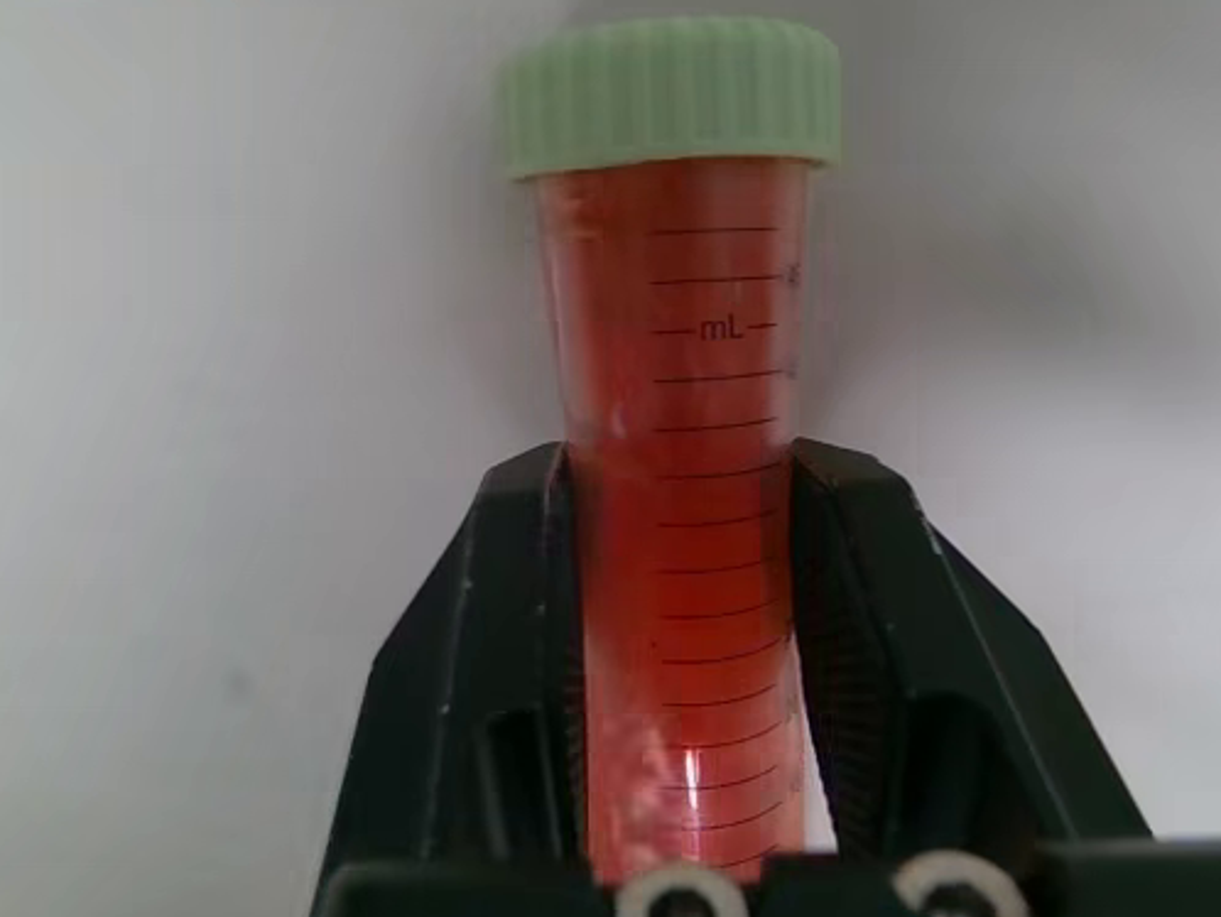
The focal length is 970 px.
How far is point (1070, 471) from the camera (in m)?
0.110
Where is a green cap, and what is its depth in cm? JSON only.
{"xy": [655, 89], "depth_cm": 8.0}
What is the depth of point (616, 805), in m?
0.103
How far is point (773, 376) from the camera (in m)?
0.091
